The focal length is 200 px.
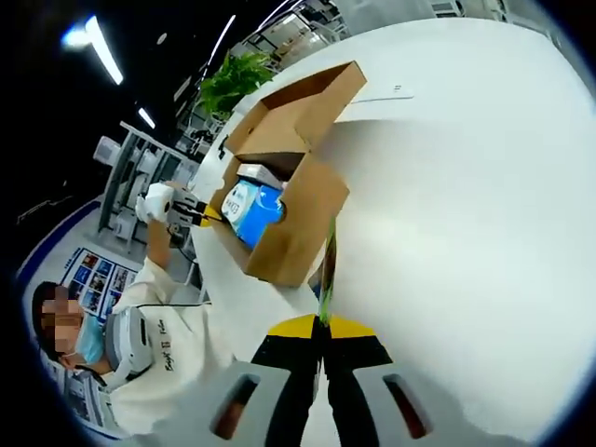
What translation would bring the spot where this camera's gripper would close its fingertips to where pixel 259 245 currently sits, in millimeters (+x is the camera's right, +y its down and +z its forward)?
(-69, -36, 73)

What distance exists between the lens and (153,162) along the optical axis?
1.721 meters

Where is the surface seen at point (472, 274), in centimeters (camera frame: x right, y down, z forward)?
(14.5, 4.4, 13.2)

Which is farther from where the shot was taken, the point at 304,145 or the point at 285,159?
the point at 285,159

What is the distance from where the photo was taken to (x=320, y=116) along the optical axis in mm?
192

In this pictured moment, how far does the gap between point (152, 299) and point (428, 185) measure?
2.253ft

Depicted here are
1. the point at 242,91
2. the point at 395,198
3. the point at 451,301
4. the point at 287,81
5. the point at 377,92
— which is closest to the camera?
the point at 451,301

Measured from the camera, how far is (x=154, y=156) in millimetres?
1708

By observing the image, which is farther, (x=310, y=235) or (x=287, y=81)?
(x=287, y=81)

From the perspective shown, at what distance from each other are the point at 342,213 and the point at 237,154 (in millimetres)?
288

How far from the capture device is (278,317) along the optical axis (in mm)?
265

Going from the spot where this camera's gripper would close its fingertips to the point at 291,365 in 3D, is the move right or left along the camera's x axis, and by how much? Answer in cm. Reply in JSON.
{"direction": "left", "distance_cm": 1.9}

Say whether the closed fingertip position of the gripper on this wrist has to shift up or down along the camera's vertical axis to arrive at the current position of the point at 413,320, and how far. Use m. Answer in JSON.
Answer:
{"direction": "down", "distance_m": 0.035}

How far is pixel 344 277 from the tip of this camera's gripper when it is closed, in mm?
99

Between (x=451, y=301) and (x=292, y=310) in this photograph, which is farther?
(x=292, y=310)

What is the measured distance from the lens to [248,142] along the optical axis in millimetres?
392

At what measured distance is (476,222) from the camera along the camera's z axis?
0.144 metres

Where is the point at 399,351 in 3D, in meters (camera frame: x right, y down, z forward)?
(0.083, 0.121, 0.149)

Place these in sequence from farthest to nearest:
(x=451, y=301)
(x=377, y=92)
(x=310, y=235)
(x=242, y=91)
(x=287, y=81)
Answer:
(x=287, y=81), (x=242, y=91), (x=377, y=92), (x=310, y=235), (x=451, y=301)

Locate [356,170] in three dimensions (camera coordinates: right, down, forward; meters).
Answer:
(0.062, -0.081, 0.273)

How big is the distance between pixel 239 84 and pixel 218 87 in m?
0.090

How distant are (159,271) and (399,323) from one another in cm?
64.3

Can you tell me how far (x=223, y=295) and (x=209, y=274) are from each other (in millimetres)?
141

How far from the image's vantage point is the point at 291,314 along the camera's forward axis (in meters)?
0.252

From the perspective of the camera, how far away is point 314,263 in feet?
0.864

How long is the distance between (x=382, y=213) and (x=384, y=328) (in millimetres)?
129

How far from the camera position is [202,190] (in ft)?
3.230
